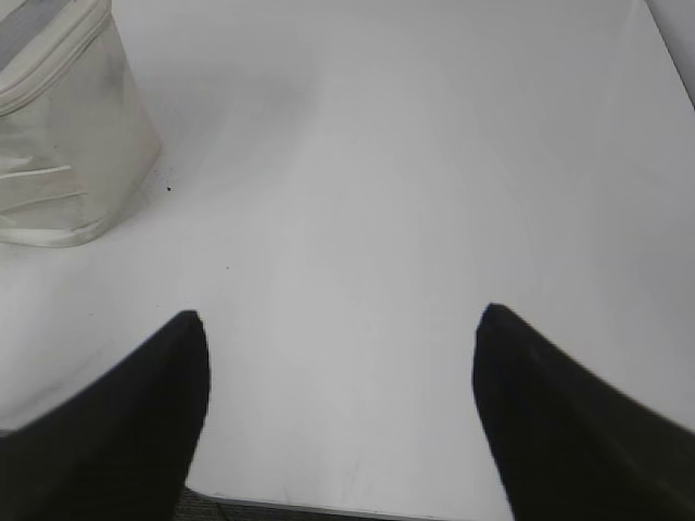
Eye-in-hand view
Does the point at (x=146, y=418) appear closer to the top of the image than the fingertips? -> no
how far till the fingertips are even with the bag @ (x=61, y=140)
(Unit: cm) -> ~23.9 cm
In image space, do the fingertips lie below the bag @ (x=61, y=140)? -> yes
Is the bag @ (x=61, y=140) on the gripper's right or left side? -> left
